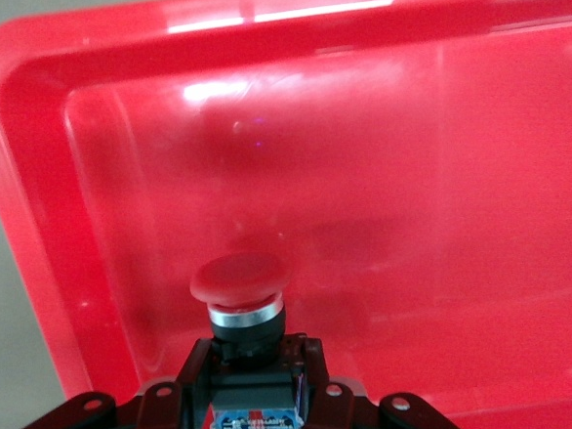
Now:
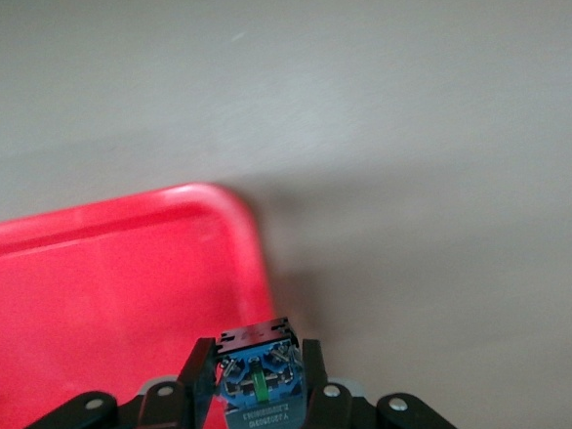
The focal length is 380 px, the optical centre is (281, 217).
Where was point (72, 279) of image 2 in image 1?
[421, 100]
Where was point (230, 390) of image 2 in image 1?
moved
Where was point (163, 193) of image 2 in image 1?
out of view
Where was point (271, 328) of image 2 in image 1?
moved
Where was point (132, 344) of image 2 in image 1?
[481, 207]
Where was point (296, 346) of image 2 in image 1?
on the gripper
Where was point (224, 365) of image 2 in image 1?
moved
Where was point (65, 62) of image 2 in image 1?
out of view
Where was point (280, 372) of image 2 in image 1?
moved
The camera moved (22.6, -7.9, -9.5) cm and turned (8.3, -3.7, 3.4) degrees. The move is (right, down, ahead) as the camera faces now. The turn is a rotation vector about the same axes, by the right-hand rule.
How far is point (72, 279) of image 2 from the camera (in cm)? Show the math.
Same point in image 1: (421, 100)
Lens distortion: small
Corrected for the turn = (421, 100) rotated by (-8.3, 3.7, -3.4) degrees = (439, 147)
Parallax in x = 439 - 72 = 367 px
Pixels from centre = 439 - 281 = 158 px
Depth = (focal length · move right - pixels from centre · move ahead) / parallax = (380 · 22.6 - 158 · (-9.5)) / 367 = (8588 - (-1501)) / 367 = 10089 / 367 = 27.5 cm
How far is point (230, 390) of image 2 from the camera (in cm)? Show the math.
Same point in image 1: it moved, so can't triangulate
Estimated depth ≈ 14.9 cm
